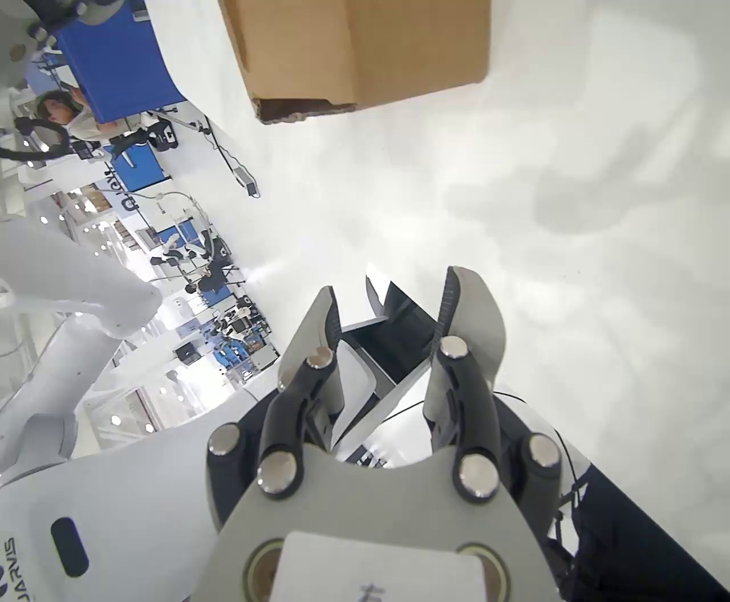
| nearer to lens (the spot at pixel <473, 169> / the spot at pixel <658, 100>) | The spot at pixel <658, 100>. |
| range offset the spot at pixel <108, 494> behind the spot at pixel <559, 314> | 13.8 centimetres. |
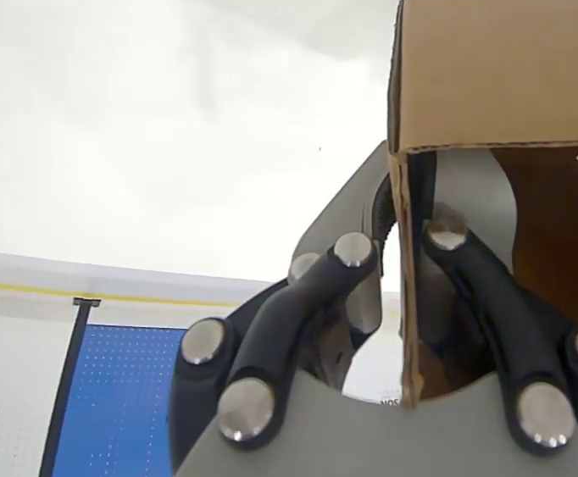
| nearer to lens (the spot at pixel <36, 202> / the spot at pixel <1, 4>) | The spot at pixel <1, 4>. |
| range offset the spot at pixel <81, 177> behind the spot at pixel <418, 448> | 23.0 centimetres. |
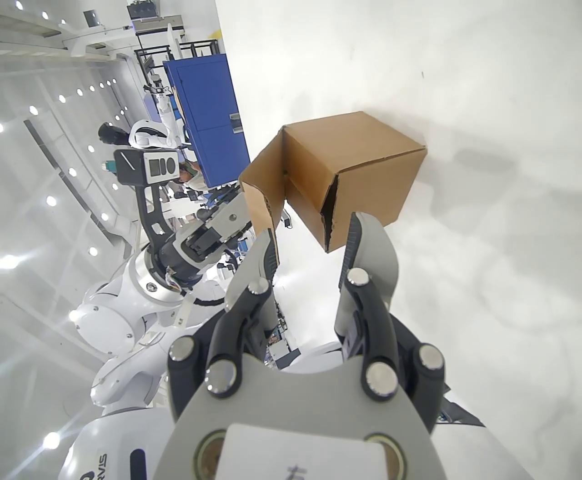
| nearer to lens (the spot at pixel <491, 284> / the spot at pixel <403, 234>) | The spot at pixel <491, 284>. |
| range offset the spot at pixel <233, 19> behind the spot at pixel <354, 206> | 23.2 centimetres. |
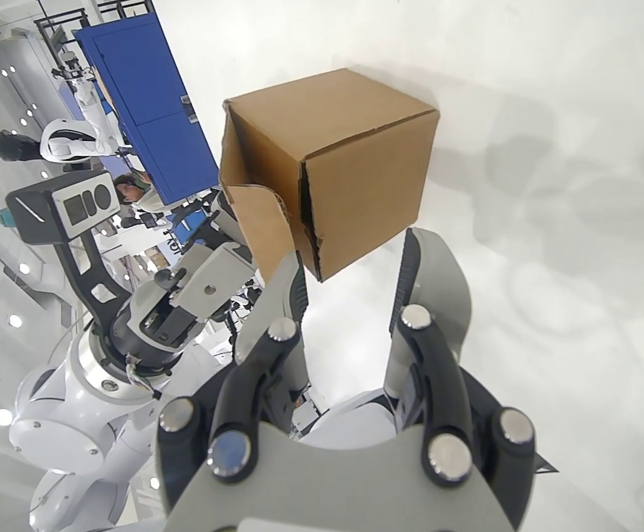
| nearer to lens (the spot at pixel <540, 411> / the spot at pixel <213, 303>) | The spot at pixel <213, 303>. |
| range offset the spot at pixel <403, 67> behind the spot at pixel <565, 190> | 3.0 centimetres. |
